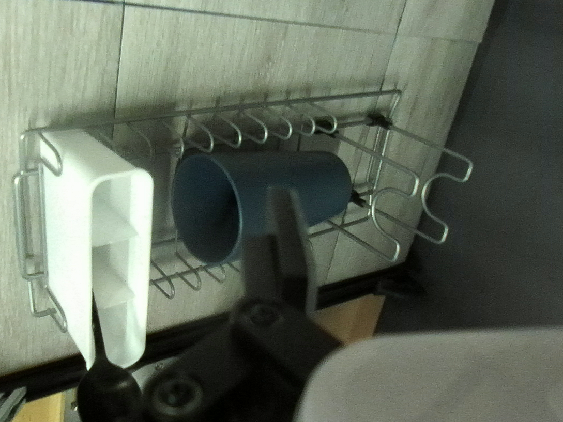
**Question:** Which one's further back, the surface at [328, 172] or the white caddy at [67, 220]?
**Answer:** Looking at the surface at [328, 172] and the white caddy at [67, 220], the one further back is the surface at [328, 172].

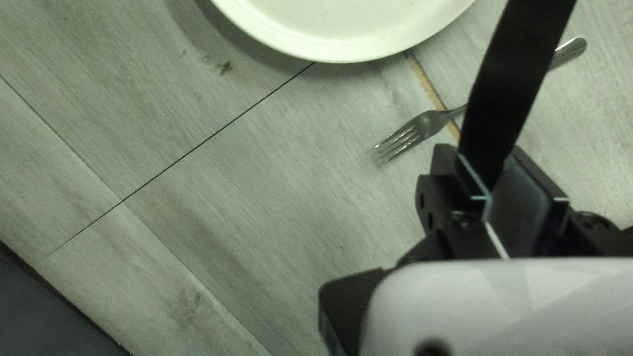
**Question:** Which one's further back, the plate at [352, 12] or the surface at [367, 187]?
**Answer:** Looking at the plate at [352, 12] and the surface at [367, 187], the one further back is the surface at [367, 187].

